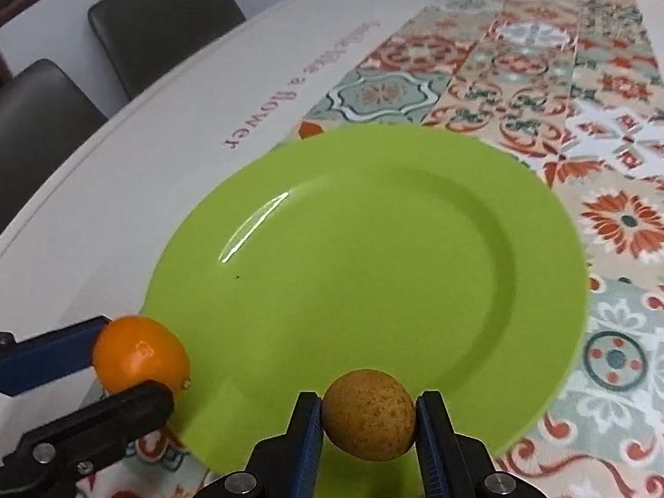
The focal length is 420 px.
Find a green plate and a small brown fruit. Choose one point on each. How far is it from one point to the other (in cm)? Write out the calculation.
Green plate: pixel (410, 253), depth ≈ 21.0 cm
Small brown fruit: pixel (368, 416), depth ≈ 10.8 cm
Difference across the image ≈ 5.6 cm
Depth difference = 21.0 - 10.8 = 10.2 cm
Total distance = √(difference across the image² + depth difference²) = √(5.6² + 10.2²) = 11.6 cm
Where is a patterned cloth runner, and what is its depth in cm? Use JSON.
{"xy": [542, 64], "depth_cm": 32.5}
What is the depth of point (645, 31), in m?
0.374
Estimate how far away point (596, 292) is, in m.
0.185
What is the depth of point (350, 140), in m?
0.253
